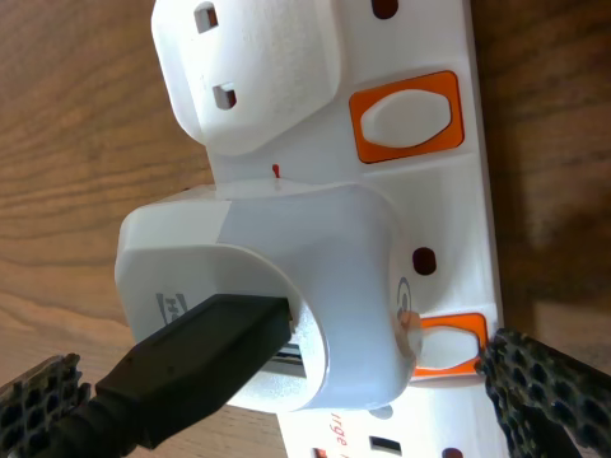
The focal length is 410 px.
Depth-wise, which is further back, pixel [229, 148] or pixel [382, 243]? pixel [229, 148]
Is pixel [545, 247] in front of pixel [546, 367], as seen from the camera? No.
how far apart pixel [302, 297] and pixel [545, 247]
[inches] 2.7
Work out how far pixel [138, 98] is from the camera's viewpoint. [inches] 5.8
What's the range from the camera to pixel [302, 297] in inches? 2.8
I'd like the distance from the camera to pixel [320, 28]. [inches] 3.2
